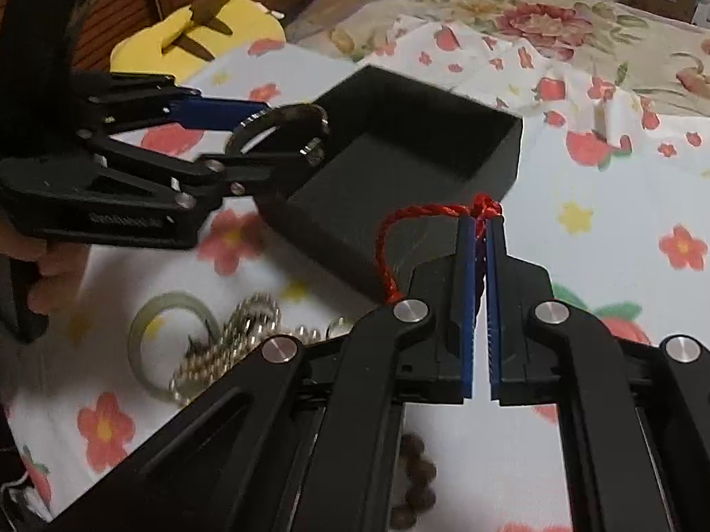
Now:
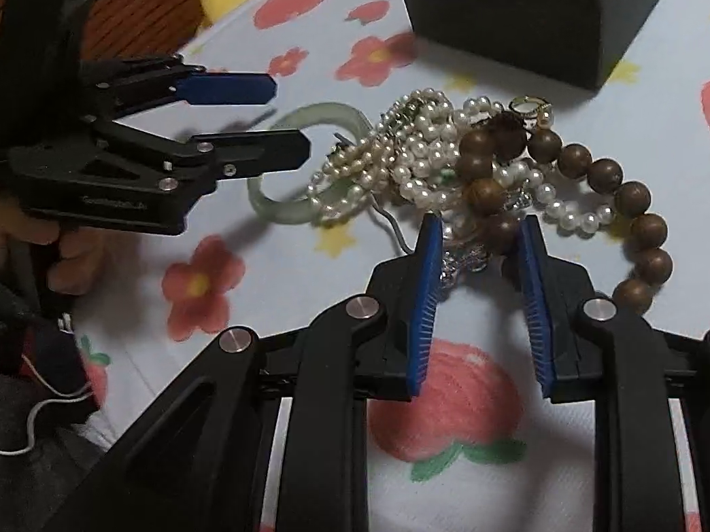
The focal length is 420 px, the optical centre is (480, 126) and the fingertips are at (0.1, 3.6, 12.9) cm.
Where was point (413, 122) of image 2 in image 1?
[246, 341]
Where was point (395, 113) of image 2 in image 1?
[233, 328]
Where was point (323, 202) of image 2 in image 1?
[183, 395]
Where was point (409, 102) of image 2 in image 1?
[245, 318]
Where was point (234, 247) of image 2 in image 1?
[126, 409]
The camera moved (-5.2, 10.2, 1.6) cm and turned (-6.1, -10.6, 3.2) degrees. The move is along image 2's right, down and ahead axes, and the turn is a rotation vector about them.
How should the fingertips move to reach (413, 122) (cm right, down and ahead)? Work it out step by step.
Same point in image 1: (246, 341)
Lens distortion: too large to triangulate
Depth ≈ 18.8 cm
Right of the camera = (x - centre x) × depth / focal length = (413 - 480) × 18.8 / 420 = -3.0 cm
Down from the camera = (y - centre y) × depth / focal length = (122 - 126) × 18.8 / 420 = -0.2 cm
From the fingertips = (right, down, depth) - fingertips = (-3.0, -0.2, 18.8) - (0.1, 3.6, 12.9) = (-3.1, -3.8, 5.9) cm
Would the fingertips close on that exact spot? no
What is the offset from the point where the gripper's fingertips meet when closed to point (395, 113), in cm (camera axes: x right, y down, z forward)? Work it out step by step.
Same point in image 1: (233, 328)
Lens distortion: too large to triangulate
Depth ≈ 19.4 cm
Right of the camera = (x - centre x) × depth / focal length = (395 - 480) × 19.4 / 420 = -3.9 cm
Down from the camera = (y - centre y) × depth / focal length = (113 - 126) × 19.4 / 420 = -0.6 cm
From the fingertips = (right, down, depth) - fingertips = (-3.9, -0.6, 19.4) - (0.1, 3.6, 12.9) = (-4.0, -4.2, 6.5) cm
Would the fingertips close on that exact spot? no
